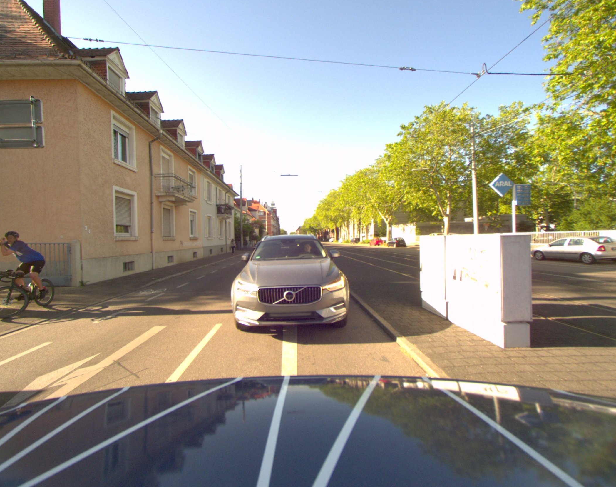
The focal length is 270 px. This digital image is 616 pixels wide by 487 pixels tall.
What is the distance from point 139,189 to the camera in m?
12.3

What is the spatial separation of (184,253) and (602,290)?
62.2 feet

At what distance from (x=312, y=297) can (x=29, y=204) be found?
10.9m

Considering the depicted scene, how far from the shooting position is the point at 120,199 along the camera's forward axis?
1112cm

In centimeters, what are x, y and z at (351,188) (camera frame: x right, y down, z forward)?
(774, -1014, 5065)

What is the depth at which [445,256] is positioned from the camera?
14.9 feet

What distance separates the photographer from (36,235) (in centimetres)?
850

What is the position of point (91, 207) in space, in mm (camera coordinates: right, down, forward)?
(-7992, -1308, 9220)

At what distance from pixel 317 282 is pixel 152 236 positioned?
12.5 metres

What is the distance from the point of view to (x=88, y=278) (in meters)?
8.96

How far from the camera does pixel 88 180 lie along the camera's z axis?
909 centimetres

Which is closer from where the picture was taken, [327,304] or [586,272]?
[327,304]

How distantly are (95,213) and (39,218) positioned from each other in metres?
1.60

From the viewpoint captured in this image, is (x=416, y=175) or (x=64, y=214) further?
(x=416, y=175)

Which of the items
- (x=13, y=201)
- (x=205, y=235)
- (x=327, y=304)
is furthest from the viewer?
(x=205, y=235)

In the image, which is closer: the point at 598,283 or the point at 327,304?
the point at 327,304

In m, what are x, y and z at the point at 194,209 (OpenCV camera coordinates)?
(-8.71, -2.56, 19.71)

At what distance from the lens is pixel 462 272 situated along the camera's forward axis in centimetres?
410

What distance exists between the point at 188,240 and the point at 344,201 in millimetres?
45897

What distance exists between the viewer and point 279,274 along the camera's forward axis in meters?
4.60

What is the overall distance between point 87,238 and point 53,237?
948 millimetres

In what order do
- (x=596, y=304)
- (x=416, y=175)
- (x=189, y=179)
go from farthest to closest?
(x=416, y=175) → (x=189, y=179) → (x=596, y=304)

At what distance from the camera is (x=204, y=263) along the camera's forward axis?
1811 centimetres
